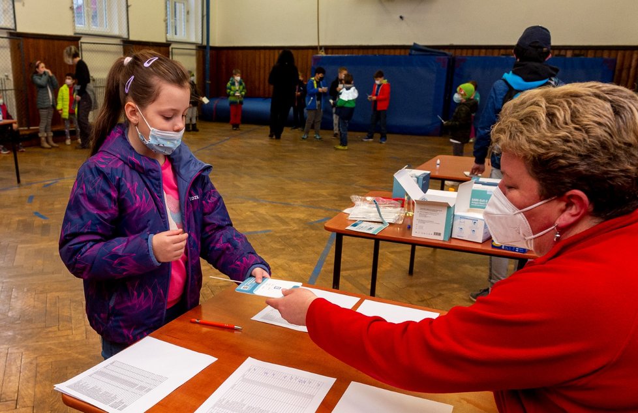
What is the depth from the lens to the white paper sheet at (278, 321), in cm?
156.9
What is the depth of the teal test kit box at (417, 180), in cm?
285.4
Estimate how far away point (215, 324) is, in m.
1.447
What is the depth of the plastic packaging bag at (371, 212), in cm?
273.8
